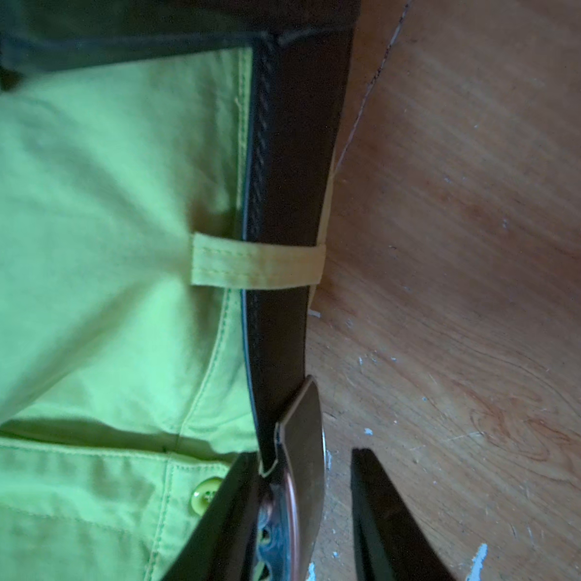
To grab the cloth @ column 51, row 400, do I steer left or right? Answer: Left
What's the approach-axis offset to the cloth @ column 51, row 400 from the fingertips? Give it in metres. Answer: Roughly 0.02 m
